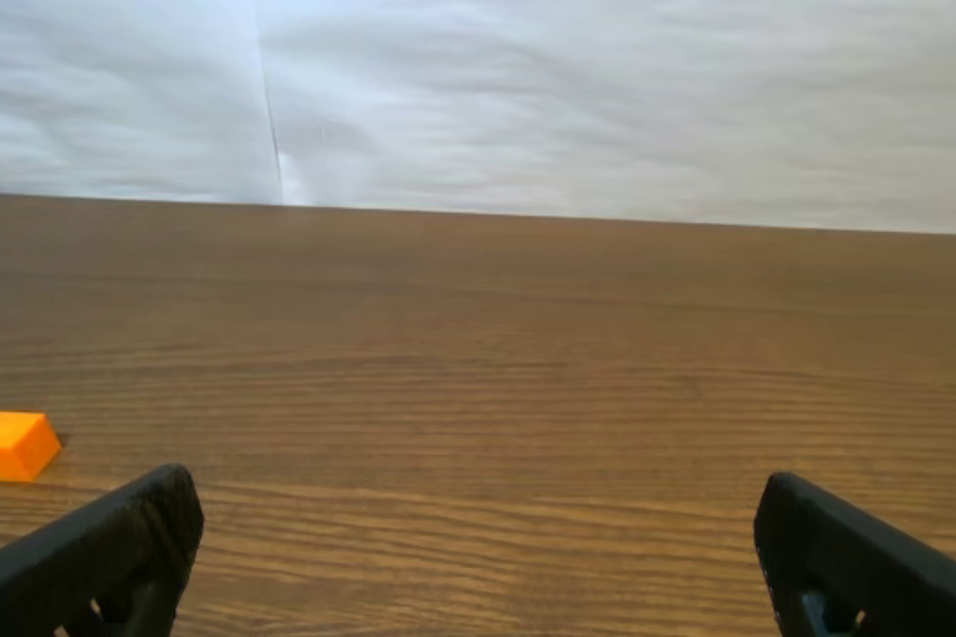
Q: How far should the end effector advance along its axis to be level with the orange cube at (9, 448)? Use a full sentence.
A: The approach-axis offset between the TCP and the orange cube at (9, 448) is 0.154 m.
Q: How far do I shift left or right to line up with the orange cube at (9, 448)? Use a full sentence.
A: Laterally, the orange cube at (9, 448) lies away from the gripper tips by 0.244 m to the left.
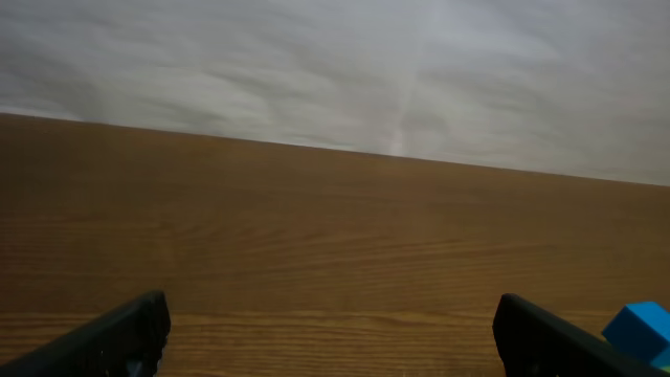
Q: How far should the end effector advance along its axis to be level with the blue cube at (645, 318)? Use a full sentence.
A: The approach-axis offset between the TCP and the blue cube at (645, 318) is 0.111 m.
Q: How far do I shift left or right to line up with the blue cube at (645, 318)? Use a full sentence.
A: Laterally, the blue cube at (645, 318) lies away from the gripper tips by 0.211 m to the right.
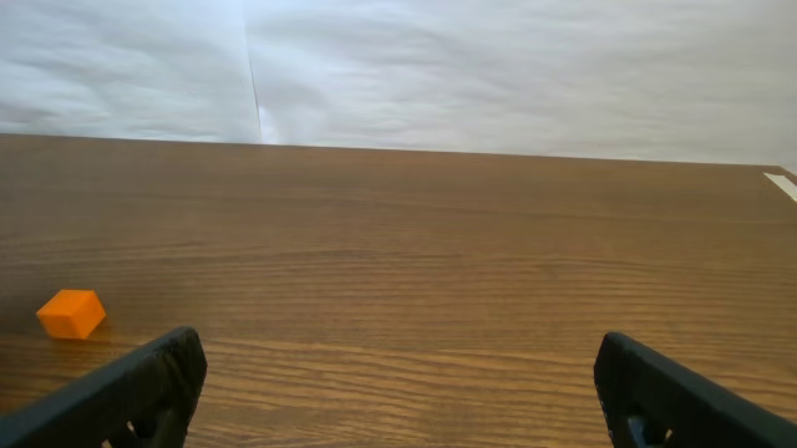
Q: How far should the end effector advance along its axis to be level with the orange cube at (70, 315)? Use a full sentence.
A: The approach-axis offset between the TCP and the orange cube at (70, 315) is 0.154 m.
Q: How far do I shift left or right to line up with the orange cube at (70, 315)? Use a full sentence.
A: Laterally, the orange cube at (70, 315) lies away from the gripper tips by 0.244 m to the left.
